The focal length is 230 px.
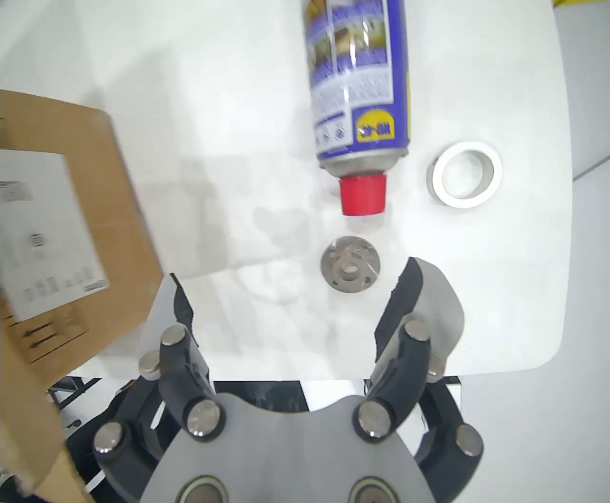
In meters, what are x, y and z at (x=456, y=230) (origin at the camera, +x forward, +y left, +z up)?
(0.201, -0.145, 0.023)

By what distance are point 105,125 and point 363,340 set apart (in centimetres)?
37.8

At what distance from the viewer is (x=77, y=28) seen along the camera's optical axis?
0.23 metres

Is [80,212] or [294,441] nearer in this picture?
[294,441]

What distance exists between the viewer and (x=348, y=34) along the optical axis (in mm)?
123

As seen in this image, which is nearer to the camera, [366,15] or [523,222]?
[366,15]

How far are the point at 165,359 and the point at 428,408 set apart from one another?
9.0 cm

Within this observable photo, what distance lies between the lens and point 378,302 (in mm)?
241

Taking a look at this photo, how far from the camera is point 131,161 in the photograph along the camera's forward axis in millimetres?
266

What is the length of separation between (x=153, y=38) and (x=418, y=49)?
0.26 meters

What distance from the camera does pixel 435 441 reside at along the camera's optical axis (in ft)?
0.22

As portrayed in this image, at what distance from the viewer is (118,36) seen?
0.728 ft

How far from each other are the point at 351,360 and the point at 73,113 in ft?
1.31

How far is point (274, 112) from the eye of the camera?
211 mm

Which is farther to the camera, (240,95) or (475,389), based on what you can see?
(475,389)

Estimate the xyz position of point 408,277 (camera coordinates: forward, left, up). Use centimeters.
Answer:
(9.7, -4.8, -1.0)

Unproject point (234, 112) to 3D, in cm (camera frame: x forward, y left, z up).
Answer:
(22.0, 6.1, 14.2)

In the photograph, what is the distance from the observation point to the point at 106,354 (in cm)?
39.4

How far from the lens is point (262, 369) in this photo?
0.31 meters

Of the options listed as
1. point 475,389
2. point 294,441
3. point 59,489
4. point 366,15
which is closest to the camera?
point 294,441

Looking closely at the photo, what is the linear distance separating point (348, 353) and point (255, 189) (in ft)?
0.70

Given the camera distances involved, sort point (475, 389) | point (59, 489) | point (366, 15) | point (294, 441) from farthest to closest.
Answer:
point (475, 389) > point (59, 489) > point (366, 15) > point (294, 441)

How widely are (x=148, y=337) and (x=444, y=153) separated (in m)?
0.23
